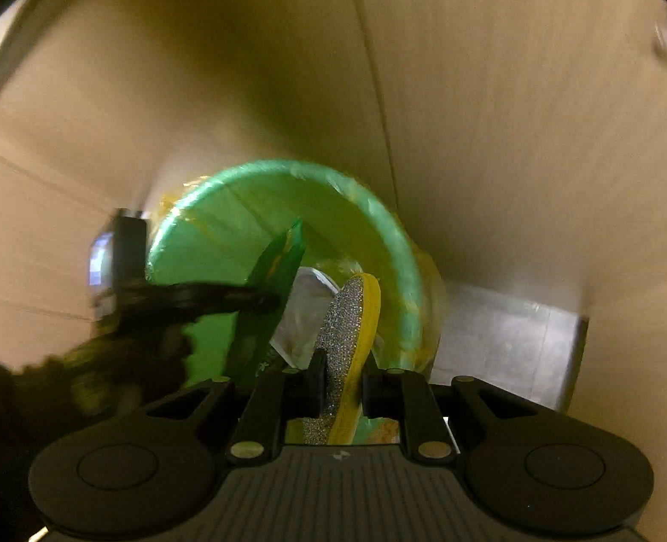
pixel (433, 131) z-depth: 182 millimetres
distance camera to pixel (368, 458): 53 millimetres
pixel (410, 48) distance to camera: 126 millimetres
pixel (482, 129) depth from viewpoint: 161 millimetres
